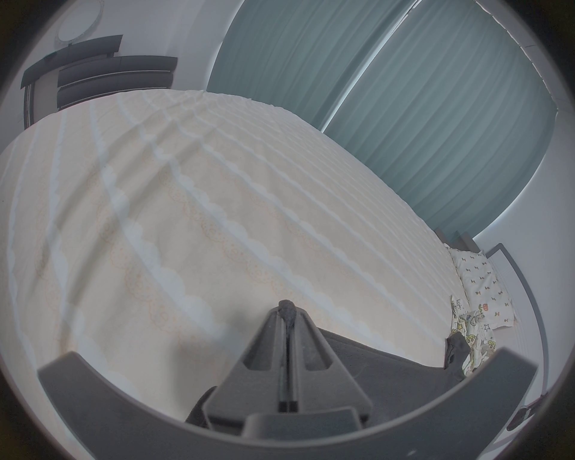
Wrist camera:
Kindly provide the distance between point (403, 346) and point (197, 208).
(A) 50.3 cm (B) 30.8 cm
(B)
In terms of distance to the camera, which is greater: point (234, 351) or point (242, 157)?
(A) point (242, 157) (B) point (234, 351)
(A)
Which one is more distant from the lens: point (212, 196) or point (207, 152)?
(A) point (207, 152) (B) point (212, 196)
(A)
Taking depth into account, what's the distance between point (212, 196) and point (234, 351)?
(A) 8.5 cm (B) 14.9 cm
(B)
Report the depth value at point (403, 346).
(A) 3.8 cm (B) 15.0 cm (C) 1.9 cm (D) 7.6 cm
(B)
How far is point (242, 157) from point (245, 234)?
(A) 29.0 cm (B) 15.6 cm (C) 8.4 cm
(B)
